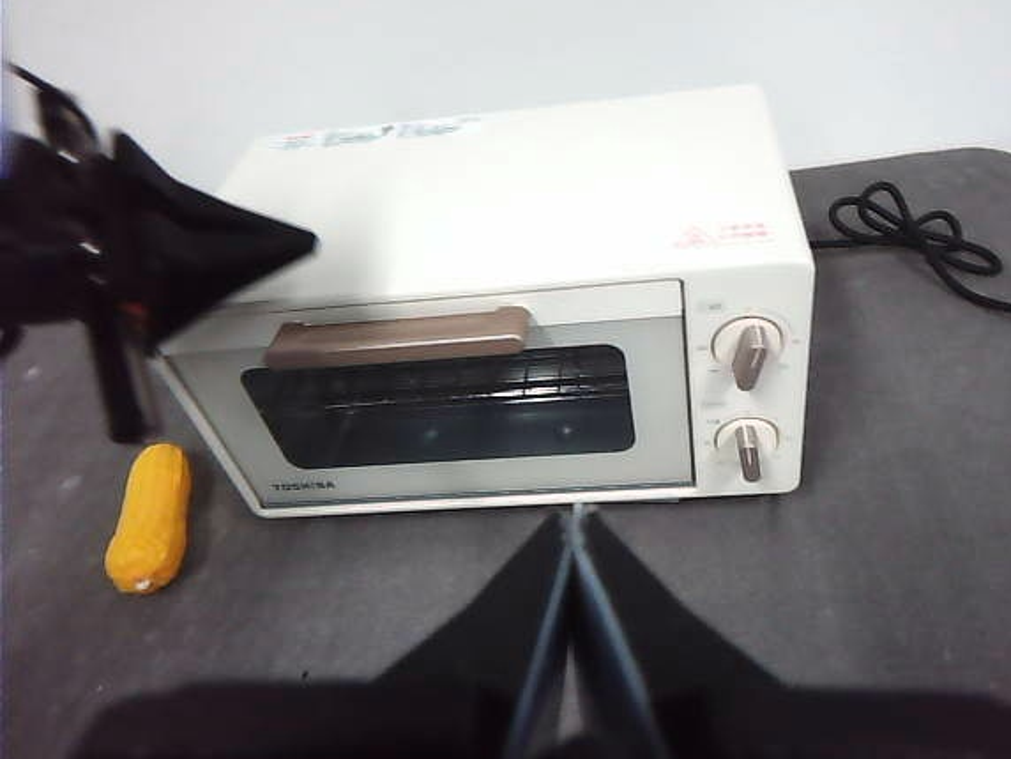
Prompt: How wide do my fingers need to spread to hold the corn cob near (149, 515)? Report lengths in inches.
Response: 1.8 inches

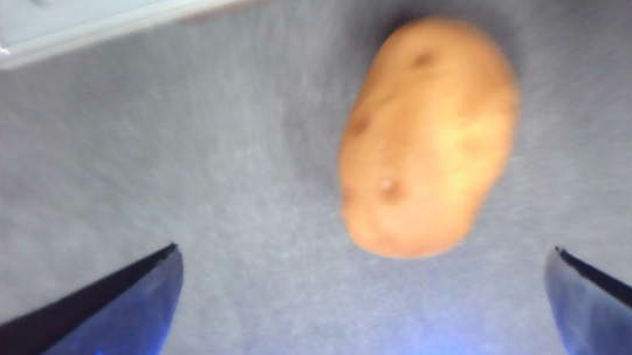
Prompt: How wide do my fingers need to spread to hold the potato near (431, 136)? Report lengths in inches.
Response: 2.4 inches

